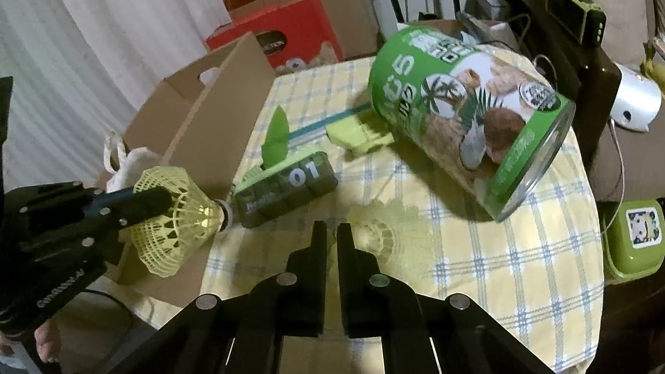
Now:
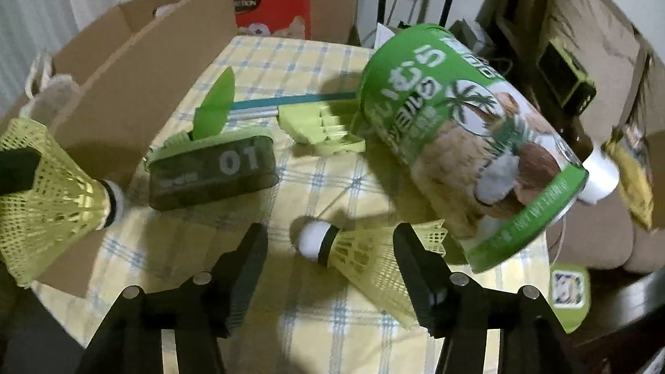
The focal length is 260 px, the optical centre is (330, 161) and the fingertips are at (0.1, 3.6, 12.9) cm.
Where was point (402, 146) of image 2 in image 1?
[413, 138]
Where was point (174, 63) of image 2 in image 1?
[233, 115]
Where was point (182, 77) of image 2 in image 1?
[242, 124]
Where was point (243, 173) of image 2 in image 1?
[308, 183]
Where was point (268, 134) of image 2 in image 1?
[322, 149]
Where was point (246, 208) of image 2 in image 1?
[317, 209]
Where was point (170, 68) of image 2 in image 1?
[231, 120]
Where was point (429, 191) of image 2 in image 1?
[443, 166]
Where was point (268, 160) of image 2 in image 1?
[326, 169]
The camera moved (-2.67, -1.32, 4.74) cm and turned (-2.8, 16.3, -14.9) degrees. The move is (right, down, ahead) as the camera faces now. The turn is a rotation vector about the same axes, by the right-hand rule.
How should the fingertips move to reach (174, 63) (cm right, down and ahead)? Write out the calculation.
In image 1: (233, 115)
Lens distortion: too large to triangulate
Depth by eye: about 20.6 cm
Right of the camera: about -15.1 cm
Down from the camera: about -9.5 cm
Offset = (right, down, depth) - fingertips = (-15.1, -9.5, 20.6) - (0.1, 3.6, 12.9) = (-15.2, -13.1, 7.7) cm
If I closed now, would that point be between the fingertips? no
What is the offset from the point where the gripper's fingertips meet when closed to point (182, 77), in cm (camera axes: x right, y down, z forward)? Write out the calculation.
In image 1: (242, 124)
Lens distortion: too large to triangulate
Depth by eye: about 22.6 cm
Right of the camera: about -15.2 cm
Down from the camera: about -8.6 cm
Offset = (right, down, depth) - fingertips = (-15.2, -8.6, 22.6) - (0.1, 3.6, 12.9) = (-15.3, -12.2, 9.7) cm
If I closed now, would that point be between the fingertips? no
